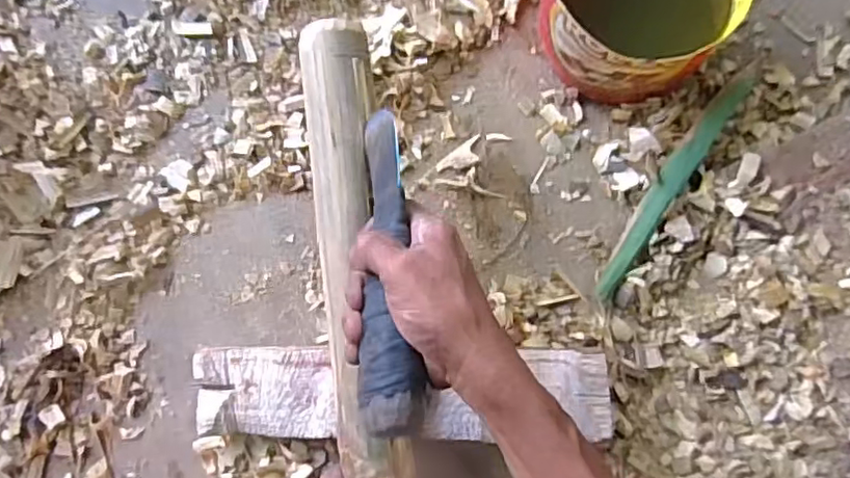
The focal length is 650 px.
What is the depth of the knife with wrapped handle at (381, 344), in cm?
38.4
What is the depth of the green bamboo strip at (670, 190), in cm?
52.9
